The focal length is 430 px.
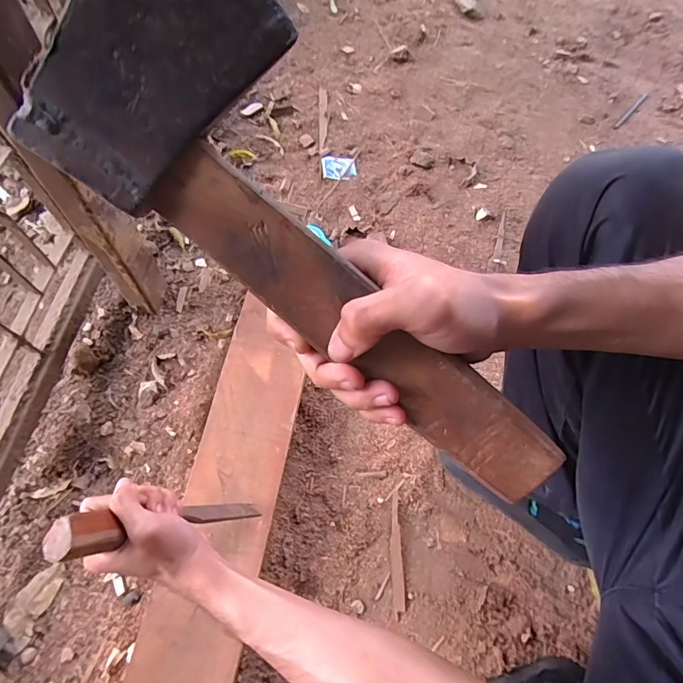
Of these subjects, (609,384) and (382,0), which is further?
(382,0)

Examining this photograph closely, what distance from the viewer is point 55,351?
2.030ft

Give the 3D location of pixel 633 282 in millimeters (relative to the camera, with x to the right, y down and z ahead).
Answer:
(171, -34, 254)

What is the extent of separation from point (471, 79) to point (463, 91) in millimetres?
45

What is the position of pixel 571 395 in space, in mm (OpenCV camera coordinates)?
(221, 52, 416)

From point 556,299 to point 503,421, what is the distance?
0.075 meters

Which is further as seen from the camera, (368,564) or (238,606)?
(368,564)

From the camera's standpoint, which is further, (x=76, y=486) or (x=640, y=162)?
(x=76, y=486)

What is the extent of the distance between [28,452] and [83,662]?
0.292 m

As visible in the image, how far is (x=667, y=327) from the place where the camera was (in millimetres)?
268

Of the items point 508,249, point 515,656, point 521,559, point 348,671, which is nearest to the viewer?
point 348,671

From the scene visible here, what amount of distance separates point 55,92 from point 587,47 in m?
1.355

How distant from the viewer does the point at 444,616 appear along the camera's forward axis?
21.58 inches

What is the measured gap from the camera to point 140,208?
0.185 m

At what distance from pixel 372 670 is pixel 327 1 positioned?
1.374 meters

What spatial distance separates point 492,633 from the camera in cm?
54.1

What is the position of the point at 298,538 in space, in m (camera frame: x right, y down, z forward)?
(-0.058, 0.266, 0.583)

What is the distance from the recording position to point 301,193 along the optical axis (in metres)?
0.822

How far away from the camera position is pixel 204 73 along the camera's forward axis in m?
0.173

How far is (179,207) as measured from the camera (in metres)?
0.192

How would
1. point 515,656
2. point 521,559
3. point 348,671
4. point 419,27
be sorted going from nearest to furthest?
point 348,671
point 515,656
point 521,559
point 419,27

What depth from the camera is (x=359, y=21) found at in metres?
1.110

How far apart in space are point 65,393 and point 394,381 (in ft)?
2.077
